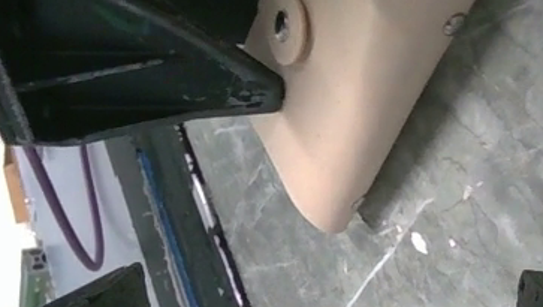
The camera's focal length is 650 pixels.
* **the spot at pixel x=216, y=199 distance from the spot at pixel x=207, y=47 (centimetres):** 15.3
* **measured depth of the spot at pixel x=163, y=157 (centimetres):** 40.9
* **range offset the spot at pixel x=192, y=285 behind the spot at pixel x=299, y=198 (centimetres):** 16.8
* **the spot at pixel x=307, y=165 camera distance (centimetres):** 21.4
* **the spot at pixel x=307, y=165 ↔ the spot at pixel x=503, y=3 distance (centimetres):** 8.1
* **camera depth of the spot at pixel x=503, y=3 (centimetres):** 16.4
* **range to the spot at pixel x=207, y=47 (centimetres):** 20.6
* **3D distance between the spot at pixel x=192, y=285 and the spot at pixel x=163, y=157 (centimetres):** 8.0
